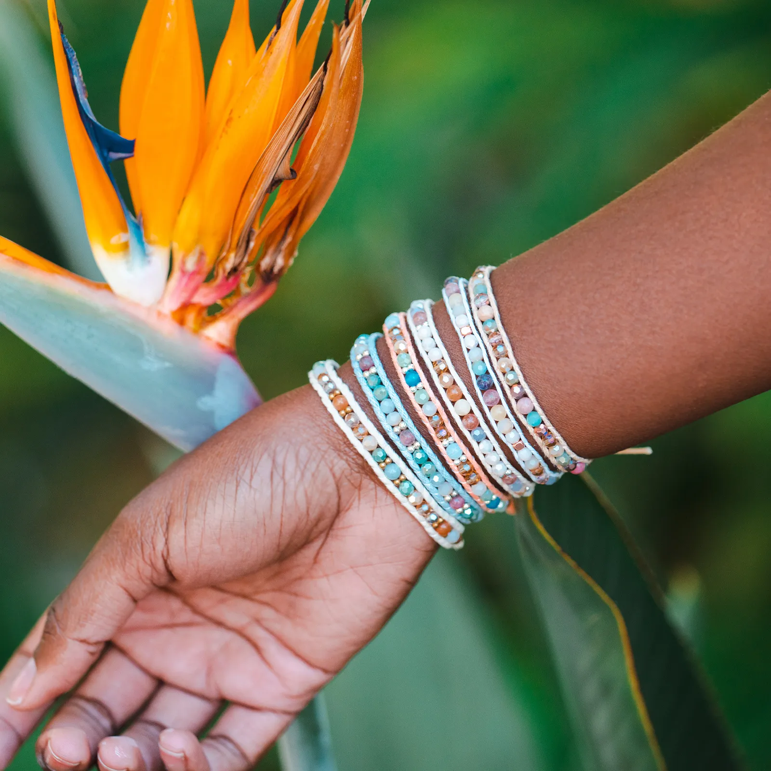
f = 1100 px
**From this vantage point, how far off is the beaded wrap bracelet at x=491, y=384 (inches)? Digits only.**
10.9

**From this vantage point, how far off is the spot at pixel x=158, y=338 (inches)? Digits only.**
11.8

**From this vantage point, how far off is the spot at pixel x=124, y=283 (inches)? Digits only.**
11.6

